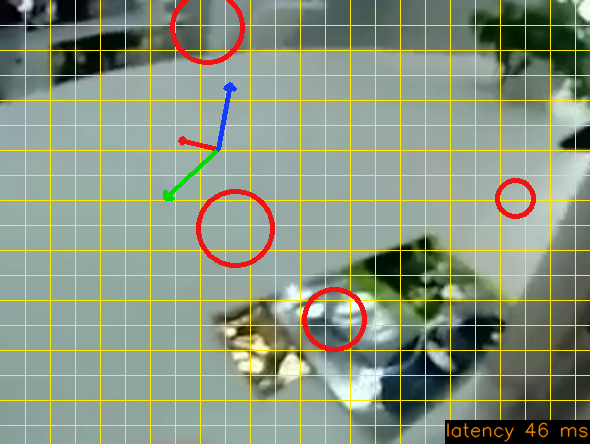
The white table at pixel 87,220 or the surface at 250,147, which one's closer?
It's the white table at pixel 87,220.
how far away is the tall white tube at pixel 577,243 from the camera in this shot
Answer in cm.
It's about 12.2 centimetres away.
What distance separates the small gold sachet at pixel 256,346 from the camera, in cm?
It's about 23.6 centimetres away.
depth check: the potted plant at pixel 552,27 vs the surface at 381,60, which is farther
The surface at 381,60, it's more distant.
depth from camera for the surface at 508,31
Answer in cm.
79.8 centimetres, roughly.
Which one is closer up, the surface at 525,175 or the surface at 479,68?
I'd say the surface at 525,175.
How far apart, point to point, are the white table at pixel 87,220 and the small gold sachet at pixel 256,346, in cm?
Roughly 22.1 centimetres in a straight line.
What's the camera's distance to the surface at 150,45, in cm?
298.2 centimetres from the camera.
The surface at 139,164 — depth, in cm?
Close to 44.6 centimetres.
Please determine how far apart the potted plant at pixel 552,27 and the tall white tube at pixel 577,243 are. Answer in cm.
I'd say 88.4 centimetres.
